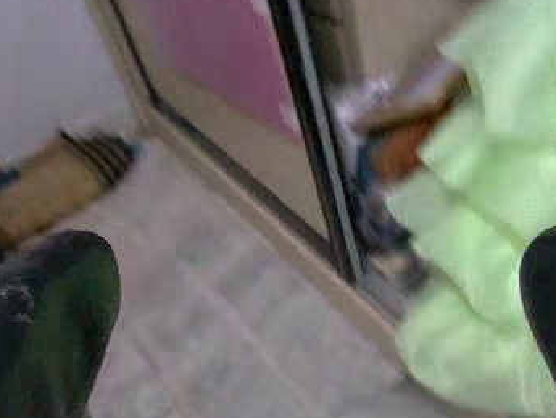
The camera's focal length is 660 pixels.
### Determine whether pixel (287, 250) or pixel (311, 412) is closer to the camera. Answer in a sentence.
The nearer to the camera, of pixel (287, 250) and pixel (311, 412), is pixel (311, 412).

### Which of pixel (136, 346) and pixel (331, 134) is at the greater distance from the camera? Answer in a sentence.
Between pixel (136, 346) and pixel (331, 134), the greater distance from the camera belongs to pixel (136, 346).

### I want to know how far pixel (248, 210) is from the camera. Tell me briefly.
The depth at pixel (248, 210) is 47.4 in.

